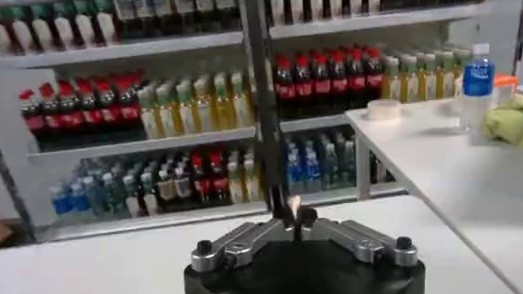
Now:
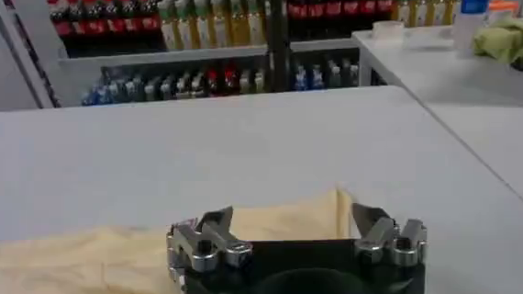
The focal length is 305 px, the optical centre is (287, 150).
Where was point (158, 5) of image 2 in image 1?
[138, 93]
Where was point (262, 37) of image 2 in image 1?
[250, 119]
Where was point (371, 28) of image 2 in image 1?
[364, 107]
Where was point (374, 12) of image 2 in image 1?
[365, 87]
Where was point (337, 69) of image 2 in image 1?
[331, 146]
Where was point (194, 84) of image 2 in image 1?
[177, 172]
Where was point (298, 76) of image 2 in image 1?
[290, 156]
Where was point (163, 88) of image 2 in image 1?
[144, 177]
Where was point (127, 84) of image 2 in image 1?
[105, 176]
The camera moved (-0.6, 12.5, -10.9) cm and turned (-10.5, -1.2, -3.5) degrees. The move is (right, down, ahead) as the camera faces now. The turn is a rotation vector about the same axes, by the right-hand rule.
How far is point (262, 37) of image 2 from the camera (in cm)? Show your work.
Same point in image 1: (250, 119)
Lens distortion: small
Without the rotation = (250, 119) rotated by (10.5, 1.2, 3.5) degrees = (259, 59)
Parallax in y = 59 - 37 = 22 px
Pixels from centre = 59 - 150 = -91 px
Depth = (focal length * move down - pixels from centre * move ahead) / parallax = (305 * 12.5 - (-91) * (-10.9)) / 22 = (3812.5 - 991.9) / 22 = 2820.6 / 22 = 128.2 cm
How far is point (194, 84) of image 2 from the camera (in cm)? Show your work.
Same point in image 1: (177, 172)
Lens distortion: small
Without the rotation = (177, 172) rotated by (10.5, 1.2, 3.5) degrees = (184, 109)
Parallax in y = 109 - 84 = 25 px
Pixels from centre = 109 - 150 = -41 px
Depth = (focal length * move down - pixels from centre * move ahead) / parallax = (305 * 12.5 - (-41) * (-10.9)) / 25 = (3812.5 - 446.9) / 25 = 3365.6 / 25 = 134.6 cm
